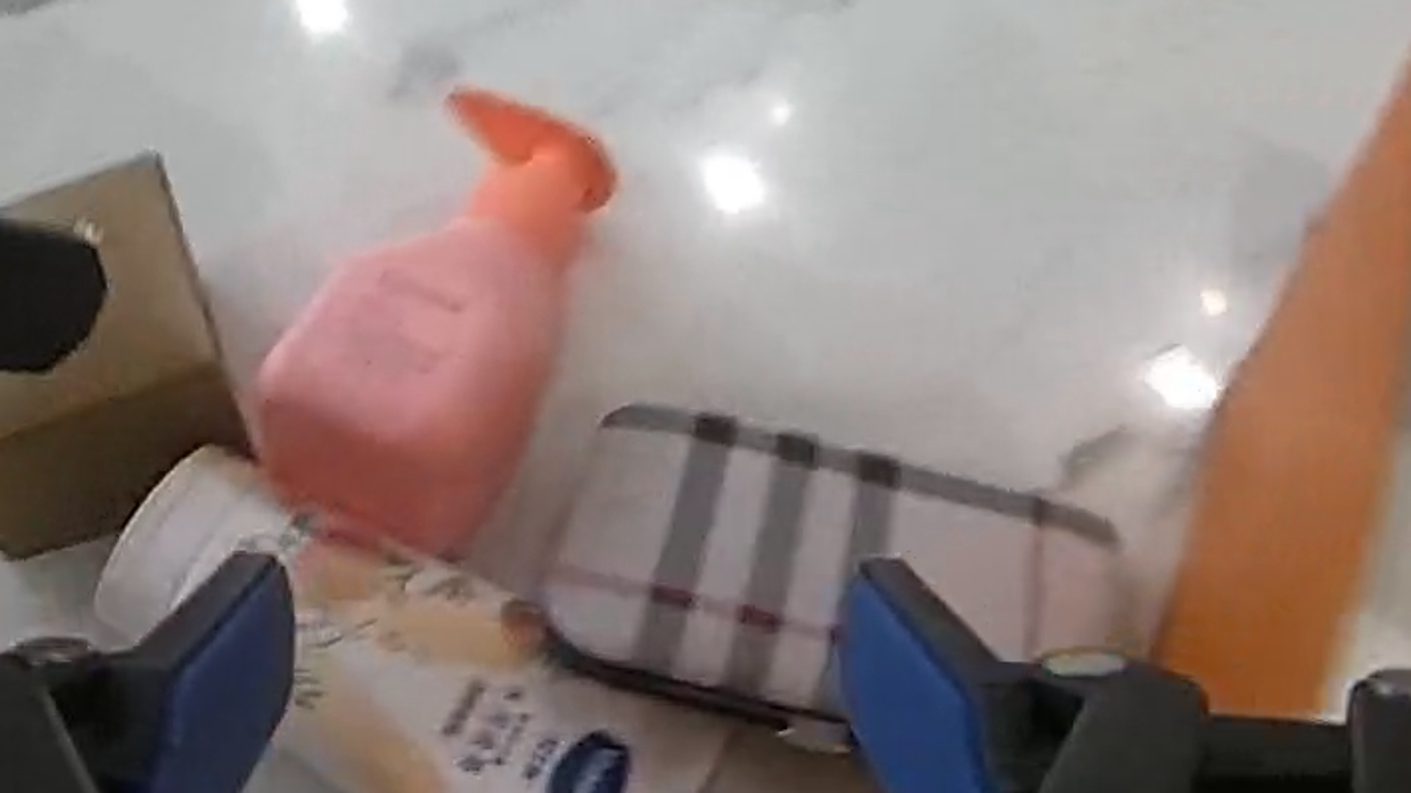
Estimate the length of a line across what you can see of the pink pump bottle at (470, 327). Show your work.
Real size ~ 4.3 cm
Edges: (336, 271), (550, 361)
Apparent size = sqrt((550 - 336)**2 + (361 - 271)**2) = 232 px
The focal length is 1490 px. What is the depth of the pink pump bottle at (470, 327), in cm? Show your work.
Distance from the camera = focal length * real size / apparent size = 1490 * 4.3 / 232 = 27.6 cm
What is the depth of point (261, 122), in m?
0.35
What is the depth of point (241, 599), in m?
0.12
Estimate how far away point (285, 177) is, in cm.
34.2
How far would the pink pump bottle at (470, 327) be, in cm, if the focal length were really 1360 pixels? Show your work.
Distance from the camera = focal length * real size / apparent size = 1360 * 4.3 / 232 = 25.2 cm
